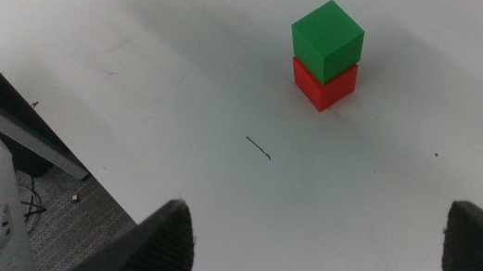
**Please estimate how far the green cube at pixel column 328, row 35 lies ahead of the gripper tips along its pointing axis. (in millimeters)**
287 millimeters.

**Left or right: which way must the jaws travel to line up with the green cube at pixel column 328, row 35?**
Right.

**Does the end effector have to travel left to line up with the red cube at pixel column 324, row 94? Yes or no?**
No.

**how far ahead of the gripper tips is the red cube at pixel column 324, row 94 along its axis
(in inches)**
12.6 inches.

